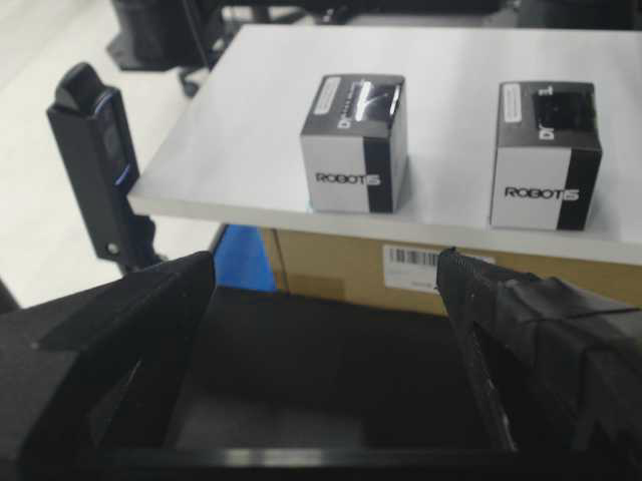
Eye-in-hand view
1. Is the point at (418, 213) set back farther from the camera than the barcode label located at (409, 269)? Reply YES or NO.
NO.
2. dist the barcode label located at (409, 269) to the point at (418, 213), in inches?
2.7 in.
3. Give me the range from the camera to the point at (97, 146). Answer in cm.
38.3 cm.
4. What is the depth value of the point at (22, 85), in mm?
2004 mm.
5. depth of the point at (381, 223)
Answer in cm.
37.1 cm.
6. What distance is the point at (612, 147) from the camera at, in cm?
38.8 cm.
